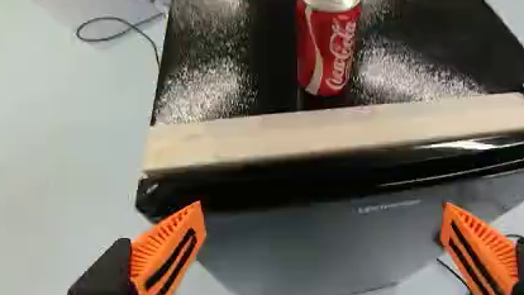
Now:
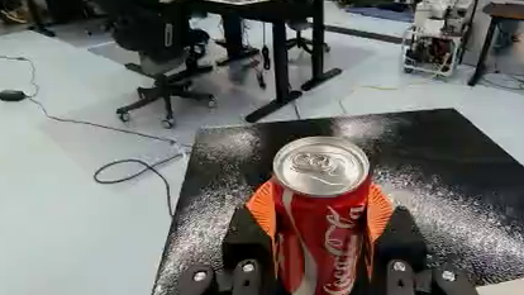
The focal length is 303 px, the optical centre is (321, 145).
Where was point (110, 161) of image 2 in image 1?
[89, 18]
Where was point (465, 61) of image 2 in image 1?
out of view
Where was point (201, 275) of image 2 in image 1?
moved
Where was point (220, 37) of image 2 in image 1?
out of view
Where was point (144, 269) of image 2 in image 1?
[144, 121]
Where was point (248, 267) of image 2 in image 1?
moved
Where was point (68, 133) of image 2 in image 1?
out of view
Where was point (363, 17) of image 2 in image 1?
out of view
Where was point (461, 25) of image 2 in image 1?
out of view
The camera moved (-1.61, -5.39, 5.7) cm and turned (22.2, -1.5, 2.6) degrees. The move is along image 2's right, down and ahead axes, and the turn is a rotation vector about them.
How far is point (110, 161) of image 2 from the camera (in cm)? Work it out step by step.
Match in image 1: (89, 18)
Lens distortion: small
Without the rotation = (89, 18) rotated by (-22.2, 1.5, -2.6) degrees = (115, 152)
Parallax in y = 152 - 161 = -9 px, too small to triangulate
Depth ≈ 170.2 cm
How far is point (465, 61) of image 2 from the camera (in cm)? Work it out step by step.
Match in image 1: out of view, so can't triangulate
Depth ≈ 323.2 cm
